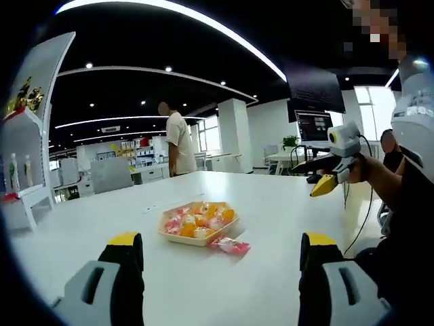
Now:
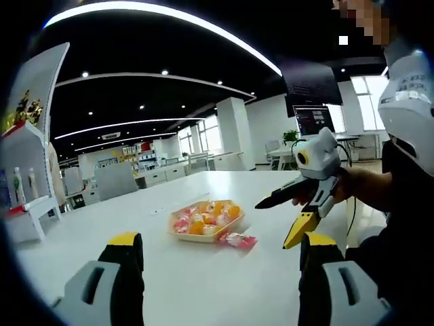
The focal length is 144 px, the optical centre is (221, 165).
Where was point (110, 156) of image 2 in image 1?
[108, 149]
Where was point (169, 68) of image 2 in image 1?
[173, 65]
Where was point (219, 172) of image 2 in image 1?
[216, 173]
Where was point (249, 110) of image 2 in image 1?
[251, 113]
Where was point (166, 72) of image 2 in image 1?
[170, 69]
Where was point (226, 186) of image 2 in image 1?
[223, 188]
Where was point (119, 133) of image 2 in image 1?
[118, 127]
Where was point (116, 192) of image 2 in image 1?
[111, 186]
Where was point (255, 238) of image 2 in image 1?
[249, 244]
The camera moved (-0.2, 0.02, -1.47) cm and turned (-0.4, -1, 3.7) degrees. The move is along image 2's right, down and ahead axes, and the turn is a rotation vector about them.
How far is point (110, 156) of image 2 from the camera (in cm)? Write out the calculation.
Match in image 1: (108, 149)
Lens distortion: too large to triangulate
Estimated depth ≈ 513.6 cm
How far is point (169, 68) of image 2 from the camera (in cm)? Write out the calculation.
Match in image 1: (173, 65)
Lens distortion: too large to triangulate
Estimated depth ≈ 245.9 cm
